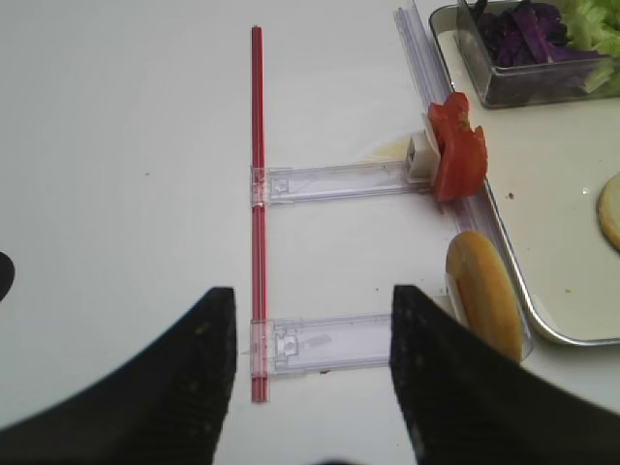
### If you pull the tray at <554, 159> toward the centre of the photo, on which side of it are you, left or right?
left

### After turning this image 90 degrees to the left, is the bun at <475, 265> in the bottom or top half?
top

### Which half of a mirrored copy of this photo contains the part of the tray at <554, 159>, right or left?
left

